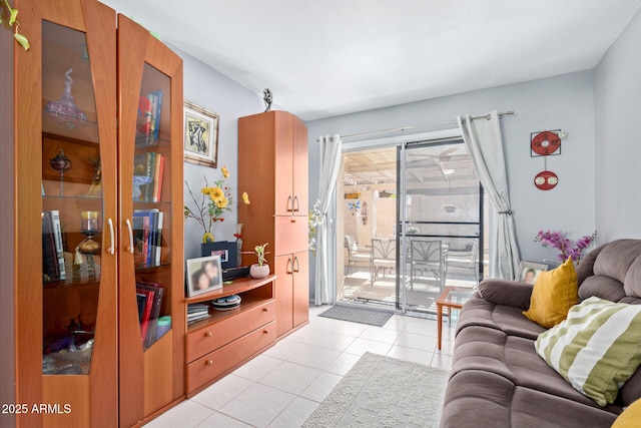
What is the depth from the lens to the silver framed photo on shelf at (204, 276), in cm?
217.6
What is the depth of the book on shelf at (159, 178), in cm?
182.8
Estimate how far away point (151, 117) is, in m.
1.773
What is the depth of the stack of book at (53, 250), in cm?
135.8
